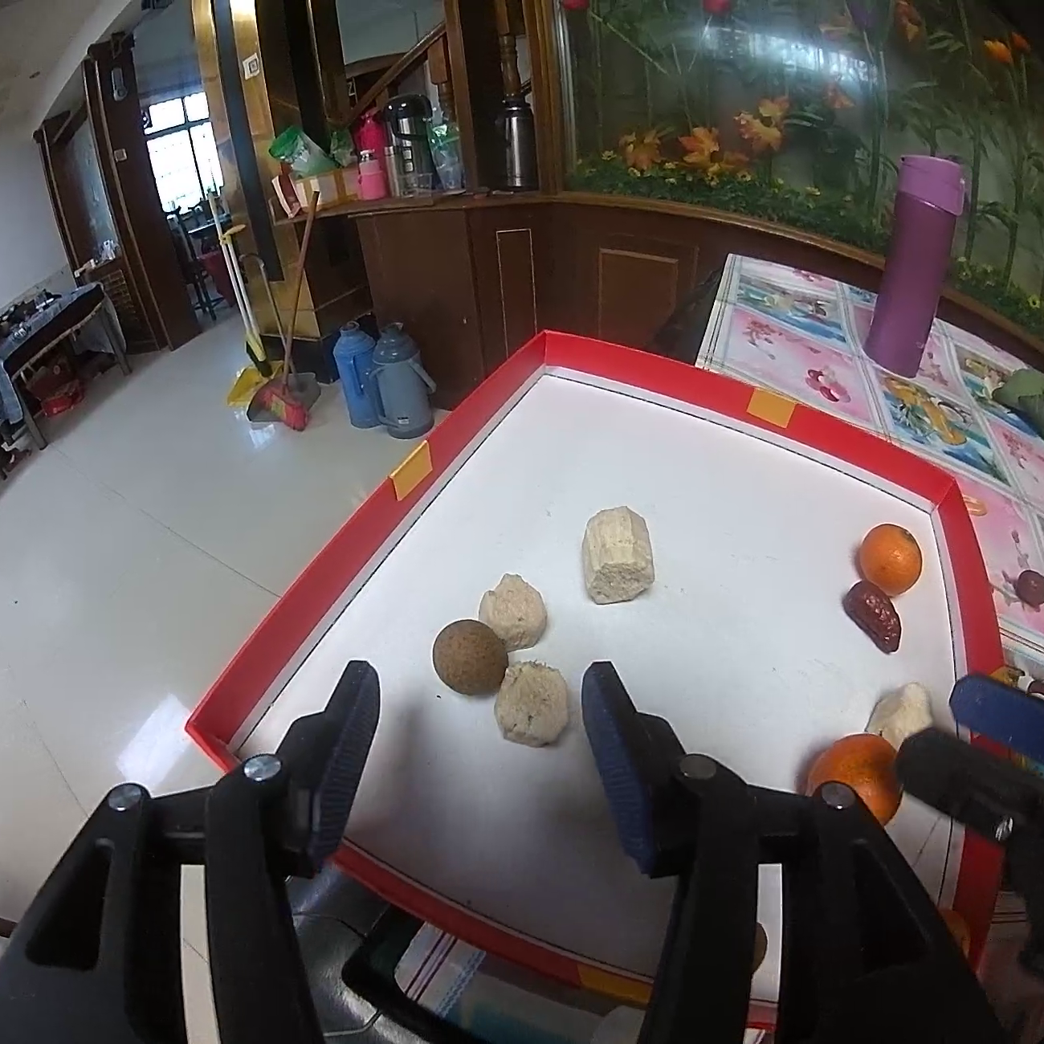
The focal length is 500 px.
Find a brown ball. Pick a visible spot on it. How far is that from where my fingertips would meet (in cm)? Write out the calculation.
Where the fingertips would meet: pixel (479, 673), depth ≈ 13.1 cm
Brown ball: pixel (470, 658), depth ≈ 14.1 cm
Ahead = object depth − fingertip depth = 14.1 − 13.1 = 1.0 cm
Right of the fingertips ≈ -0.3 cm
Down from the fingertips ≈ -0.2 cm
Total distance = √(ahead² + right² + down²) = √(1.0² + (-0.3)² + (-0.2)²) = 1.1 cm
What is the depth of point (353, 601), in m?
0.18
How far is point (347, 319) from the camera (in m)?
1.91
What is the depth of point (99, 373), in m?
2.83
